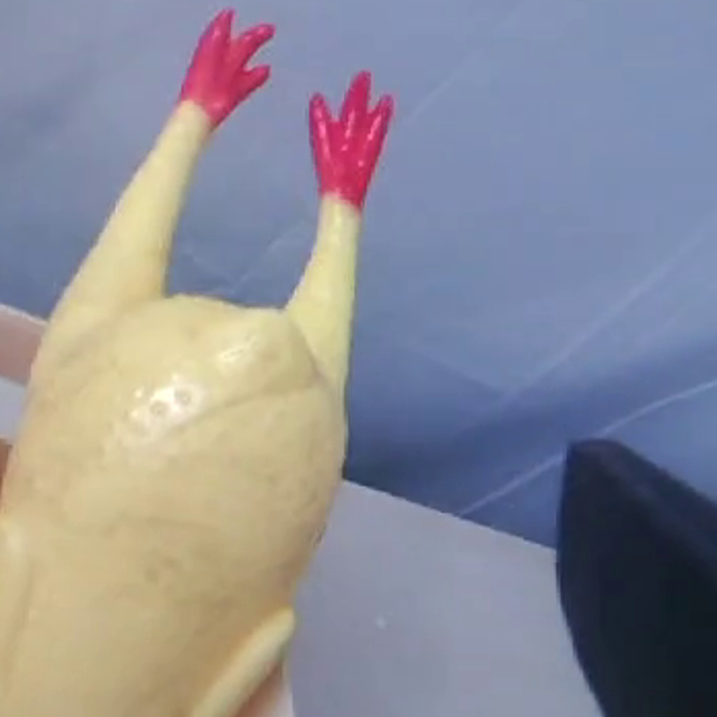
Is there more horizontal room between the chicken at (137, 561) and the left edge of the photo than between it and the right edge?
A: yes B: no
B
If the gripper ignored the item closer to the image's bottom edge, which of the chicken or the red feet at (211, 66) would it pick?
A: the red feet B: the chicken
A
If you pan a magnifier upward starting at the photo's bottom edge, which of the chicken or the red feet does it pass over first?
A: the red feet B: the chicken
B
